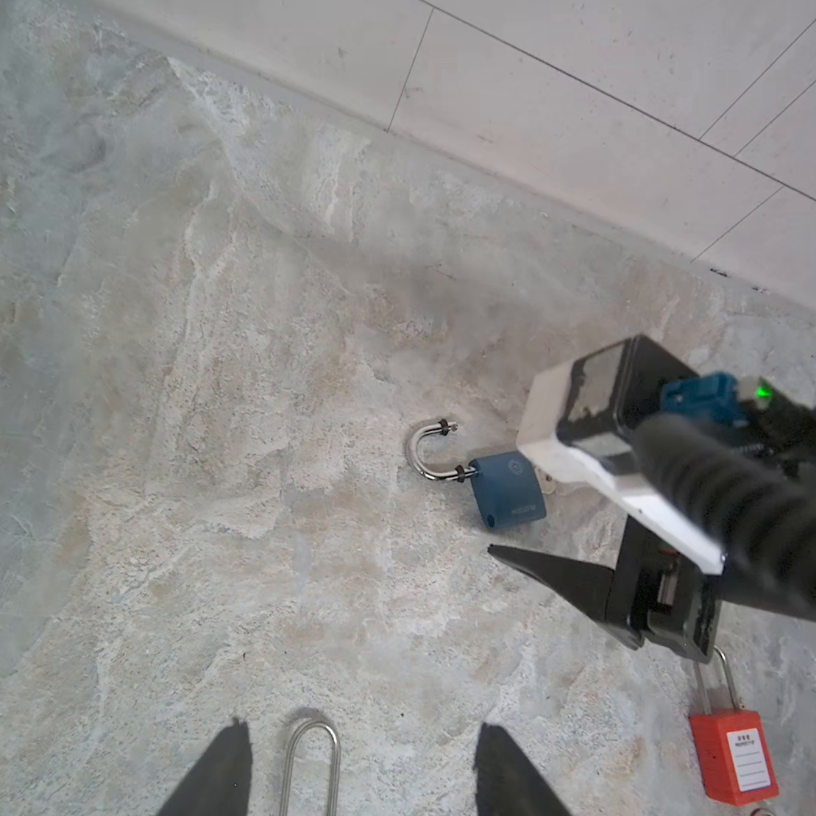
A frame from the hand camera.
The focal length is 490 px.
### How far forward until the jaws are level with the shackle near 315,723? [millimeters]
107 millimeters from the fingertips.

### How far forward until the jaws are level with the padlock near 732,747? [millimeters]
135 millimeters from the fingertips.

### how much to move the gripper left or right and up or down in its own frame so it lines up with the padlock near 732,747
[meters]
You'd move 0.232 meters right and 0.193 meters down.

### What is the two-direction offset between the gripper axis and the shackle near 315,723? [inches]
It's 0.8 inches left and 5.2 inches down in the gripper's frame.

